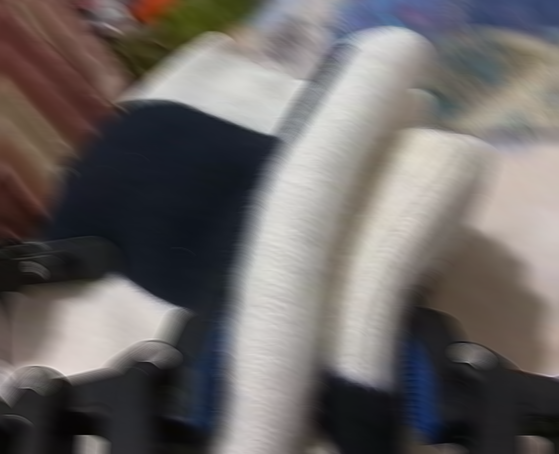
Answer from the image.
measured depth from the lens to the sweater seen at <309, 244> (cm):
9
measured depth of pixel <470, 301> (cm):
20
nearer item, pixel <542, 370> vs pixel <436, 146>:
pixel <436, 146>
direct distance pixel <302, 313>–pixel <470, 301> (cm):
15
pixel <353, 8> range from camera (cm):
59
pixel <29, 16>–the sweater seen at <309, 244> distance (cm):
207
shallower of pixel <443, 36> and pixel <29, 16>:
pixel <443, 36>
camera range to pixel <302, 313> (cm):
8
